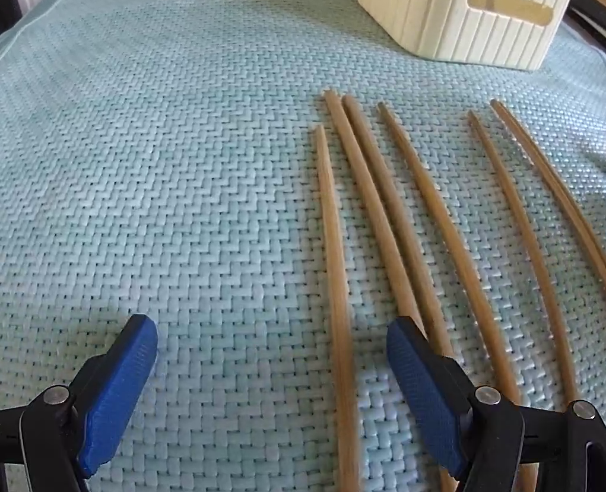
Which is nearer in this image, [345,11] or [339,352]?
[339,352]

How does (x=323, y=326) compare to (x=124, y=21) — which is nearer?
(x=323, y=326)

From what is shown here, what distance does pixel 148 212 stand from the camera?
146mm

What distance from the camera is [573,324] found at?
13.1 cm

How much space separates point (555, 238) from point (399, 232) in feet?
0.292

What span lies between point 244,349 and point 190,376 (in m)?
0.020

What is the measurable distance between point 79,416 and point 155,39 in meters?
0.257

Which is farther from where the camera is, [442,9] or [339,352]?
[442,9]

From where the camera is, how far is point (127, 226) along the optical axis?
0.141 meters

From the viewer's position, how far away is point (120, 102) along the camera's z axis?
18.2 cm

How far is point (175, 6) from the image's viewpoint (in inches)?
10.11

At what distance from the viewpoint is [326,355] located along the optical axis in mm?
121

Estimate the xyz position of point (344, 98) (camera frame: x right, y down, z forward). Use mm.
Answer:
(24, -82, 192)

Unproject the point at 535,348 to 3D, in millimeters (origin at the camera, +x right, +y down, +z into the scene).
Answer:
(96, 43, 126)

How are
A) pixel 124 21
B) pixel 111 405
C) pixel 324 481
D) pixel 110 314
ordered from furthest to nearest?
1. pixel 124 21
2. pixel 110 314
3. pixel 324 481
4. pixel 111 405

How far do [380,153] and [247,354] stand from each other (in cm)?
11.3

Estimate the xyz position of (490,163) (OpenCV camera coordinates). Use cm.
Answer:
(10.5, -4.4, 18.1)

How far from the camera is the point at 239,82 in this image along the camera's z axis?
0.649ft

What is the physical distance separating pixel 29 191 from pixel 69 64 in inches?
5.00

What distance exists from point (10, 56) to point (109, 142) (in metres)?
0.195

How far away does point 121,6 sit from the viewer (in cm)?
26.0

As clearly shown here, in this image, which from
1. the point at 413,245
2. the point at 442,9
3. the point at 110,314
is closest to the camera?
the point at 110,314

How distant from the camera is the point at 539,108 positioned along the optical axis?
0.730 feet
